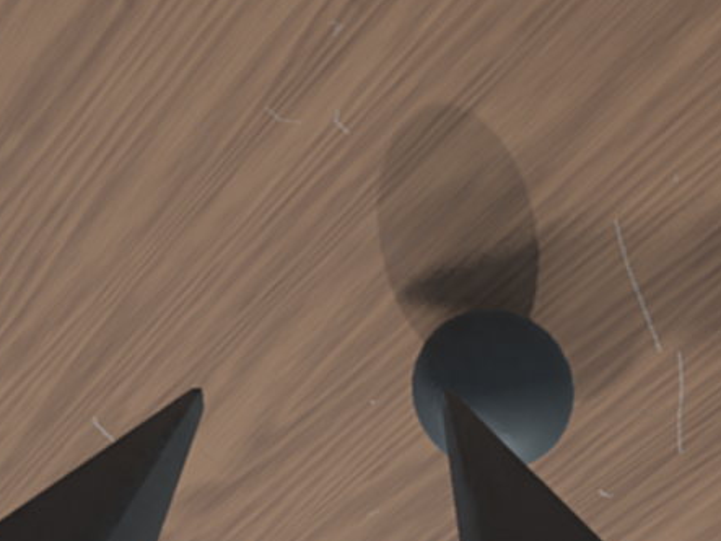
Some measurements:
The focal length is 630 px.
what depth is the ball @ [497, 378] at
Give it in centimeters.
14.0
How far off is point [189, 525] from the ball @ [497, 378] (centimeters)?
12.0
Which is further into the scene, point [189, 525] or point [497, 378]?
point [189, 525]
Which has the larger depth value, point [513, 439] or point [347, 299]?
point [347, 299]
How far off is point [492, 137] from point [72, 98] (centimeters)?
10.4
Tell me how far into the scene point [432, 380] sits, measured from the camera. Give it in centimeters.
14.8
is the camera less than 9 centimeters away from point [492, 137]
no
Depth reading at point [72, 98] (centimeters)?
15.4
